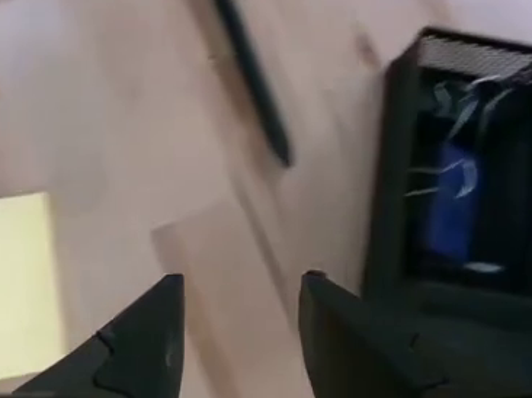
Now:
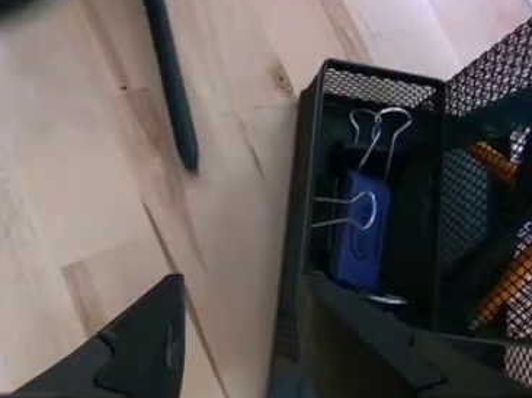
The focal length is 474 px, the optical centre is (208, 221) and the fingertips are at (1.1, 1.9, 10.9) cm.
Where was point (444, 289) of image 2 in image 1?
out of view
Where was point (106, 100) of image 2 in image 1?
[194, 68]
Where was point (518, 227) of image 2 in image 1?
out of view
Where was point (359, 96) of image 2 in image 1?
[452, 66]
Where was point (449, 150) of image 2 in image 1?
out of view
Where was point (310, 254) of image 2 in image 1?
[400, 223]
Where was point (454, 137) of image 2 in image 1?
out of view
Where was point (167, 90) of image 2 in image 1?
[246, 67]
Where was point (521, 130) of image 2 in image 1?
out of view
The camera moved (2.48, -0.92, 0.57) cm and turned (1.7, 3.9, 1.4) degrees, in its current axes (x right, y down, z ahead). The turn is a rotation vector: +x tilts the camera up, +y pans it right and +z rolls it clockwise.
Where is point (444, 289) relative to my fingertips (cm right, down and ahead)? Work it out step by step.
Match in image 1: out of view, so can't triangulate
Depth by eye: about 17.9 cm
Right of the camera = (x - centre x) * depth / focal length = (444 - 208) * 17.9 / 474 = 8.9 cm
Down from the camera = (y - centre y) * depth / focal length = (289 - 221) * 17.9 / 474 = 2.6 cm
Offset = (right, down, depth) - fingertips = (8.9, 2.6, 17.9) - (1.1, 1.9, 10.9) = (7.8, 0.7, 7.0) cm
Would the fingertips close on that exact spot? no
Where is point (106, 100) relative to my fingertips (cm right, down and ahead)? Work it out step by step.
Match in image 1: (194, 68)
Lens distortion: small
Corrected for the turn = (194, 68) rotated by (-1.7, -3.9, -1.4) degrees = (158, 84)
Parallax in x = 158 - 106 = 52 px
Pixels from centre = 158 - 208 = -50 px
Depth = (focal length * move right - pixels from centre * move ahead) / parallax = (474 * 2.48 - (-50) * 0.57) / 52 = (1175.52 - (-28.5)) / 52 = 1204.02 / 52 = 23.2 cm
Right of the camera = (x - centre x) * depth / focal length = (106 - 208) * 23.2 / 474 = -5.0 cm
Down from the camera = (y - centre y) * depth / focal length = (100 - 221) * 23.2 / 474 = -5.9 cm
Offset = (right, down, depth) - fingertips = (-5.0, -5.9, 23.2) - (1.1, 1.9, 10.9) = (-6.1, -7.8, 12.3) cm
Would the fingertips close on that exact spot? no
